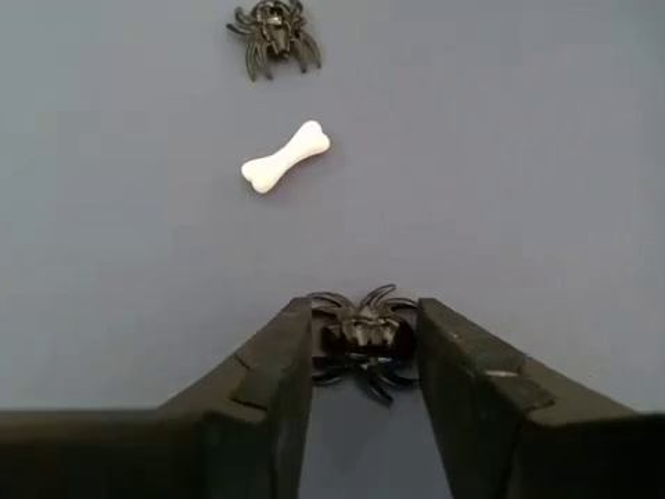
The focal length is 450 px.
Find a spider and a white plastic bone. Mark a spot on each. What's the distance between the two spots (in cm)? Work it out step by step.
Spider: at (272, 25), depth ~ 13.6 cm
White plastic bone: at (265, 168), depth ~ 12.0 cm
Difference in the image plane ~ 4.6 cm
Depth difference = 13.6 - 12.0 = 1.6 cm
Distance = sqrt(difference in the image plane**2 + depth difference**2) = sqrt(4.6**2 + 1.6**2) = 4.9 cm
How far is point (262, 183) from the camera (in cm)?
11.8
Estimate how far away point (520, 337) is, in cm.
11.2
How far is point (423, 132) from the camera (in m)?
0.130
